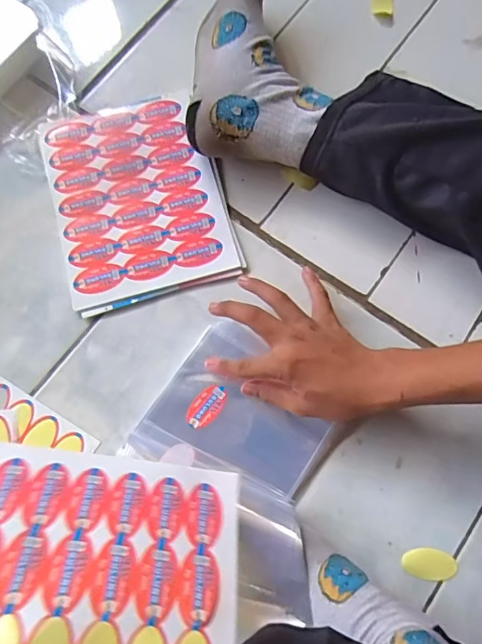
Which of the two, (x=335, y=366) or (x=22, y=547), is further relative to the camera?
(x=335, y=366)

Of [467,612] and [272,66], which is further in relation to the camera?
[272,66]

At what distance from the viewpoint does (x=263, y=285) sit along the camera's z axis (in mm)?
446

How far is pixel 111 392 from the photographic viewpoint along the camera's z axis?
46.2 centimetres

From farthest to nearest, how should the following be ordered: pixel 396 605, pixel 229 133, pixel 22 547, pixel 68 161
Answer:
pixel 68 161 → pixel 229 133 → pixel 396 605 → pixel 22 547

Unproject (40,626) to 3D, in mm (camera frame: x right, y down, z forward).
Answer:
(-125, 189, 291)

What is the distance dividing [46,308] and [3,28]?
0.336m

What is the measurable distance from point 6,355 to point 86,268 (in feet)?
0.388

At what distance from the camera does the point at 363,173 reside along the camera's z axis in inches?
17.78

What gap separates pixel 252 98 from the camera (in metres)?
0.469

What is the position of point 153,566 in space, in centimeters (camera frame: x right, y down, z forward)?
(-6.2, 17.4, 33.3)

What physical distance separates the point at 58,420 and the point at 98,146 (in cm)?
30.4

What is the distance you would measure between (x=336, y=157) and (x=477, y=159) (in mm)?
125

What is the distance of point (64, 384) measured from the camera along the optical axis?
0.464 metres

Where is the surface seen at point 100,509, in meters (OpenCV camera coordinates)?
(-0.106, 0.141, 0.353)

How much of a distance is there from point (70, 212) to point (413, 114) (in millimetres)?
363

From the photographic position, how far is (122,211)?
19.92 inches

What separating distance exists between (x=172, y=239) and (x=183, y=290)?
0.057 metres

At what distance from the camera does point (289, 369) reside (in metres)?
0.392

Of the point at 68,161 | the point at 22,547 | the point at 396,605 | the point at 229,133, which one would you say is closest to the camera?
the point at 22,547

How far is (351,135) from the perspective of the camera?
44.2 cm

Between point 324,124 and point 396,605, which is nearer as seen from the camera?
point 396,605

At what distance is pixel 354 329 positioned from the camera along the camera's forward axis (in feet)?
1.560
